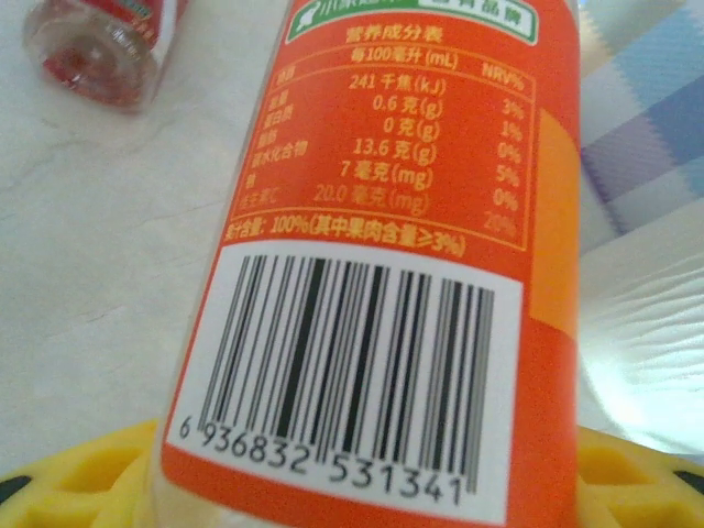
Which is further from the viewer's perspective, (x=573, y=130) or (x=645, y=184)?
(x=645, y=184)

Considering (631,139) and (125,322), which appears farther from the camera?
(631,139)

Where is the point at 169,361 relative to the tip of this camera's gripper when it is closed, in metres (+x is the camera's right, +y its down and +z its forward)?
(-0.093, 0.015, 0.133)

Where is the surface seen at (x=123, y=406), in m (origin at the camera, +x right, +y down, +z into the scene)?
(-0.108, 0.068, 0.208)

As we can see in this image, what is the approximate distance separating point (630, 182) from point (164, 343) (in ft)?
2.102

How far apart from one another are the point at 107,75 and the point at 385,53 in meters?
0.240

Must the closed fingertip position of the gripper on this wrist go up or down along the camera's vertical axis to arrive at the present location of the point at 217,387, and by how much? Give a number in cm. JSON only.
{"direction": "up", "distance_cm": 2.1}

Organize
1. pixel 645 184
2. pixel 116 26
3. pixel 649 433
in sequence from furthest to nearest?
pixel 645 184, pixel 649 433, pixel 116 26

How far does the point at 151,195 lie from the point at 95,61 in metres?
0.075

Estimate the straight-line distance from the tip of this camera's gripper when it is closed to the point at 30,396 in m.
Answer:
0.174

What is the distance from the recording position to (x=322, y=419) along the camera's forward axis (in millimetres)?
42

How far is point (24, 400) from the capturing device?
18.9cm

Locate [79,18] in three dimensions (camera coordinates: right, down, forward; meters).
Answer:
(-0.129, -0.120, 0.207)

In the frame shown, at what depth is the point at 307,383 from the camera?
0.143ft

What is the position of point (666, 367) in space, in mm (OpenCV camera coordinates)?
(263, 84, 351)

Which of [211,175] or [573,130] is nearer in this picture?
[573,130]

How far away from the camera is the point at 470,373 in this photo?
4.3cm

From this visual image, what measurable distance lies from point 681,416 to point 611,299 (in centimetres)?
10.7

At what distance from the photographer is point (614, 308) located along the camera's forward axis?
0.389 m

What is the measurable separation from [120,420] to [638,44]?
0.710 metres

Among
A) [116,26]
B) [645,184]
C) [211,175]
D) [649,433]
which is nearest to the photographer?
[116,26]

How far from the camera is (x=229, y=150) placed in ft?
0.966

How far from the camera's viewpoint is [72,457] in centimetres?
6.7

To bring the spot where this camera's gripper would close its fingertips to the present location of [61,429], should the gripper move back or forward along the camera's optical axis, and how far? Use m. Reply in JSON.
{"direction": "forward", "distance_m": 0.099}

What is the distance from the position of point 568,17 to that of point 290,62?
4.4cm

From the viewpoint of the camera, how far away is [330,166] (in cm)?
5.0

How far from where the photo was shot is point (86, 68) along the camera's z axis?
0.768 feet
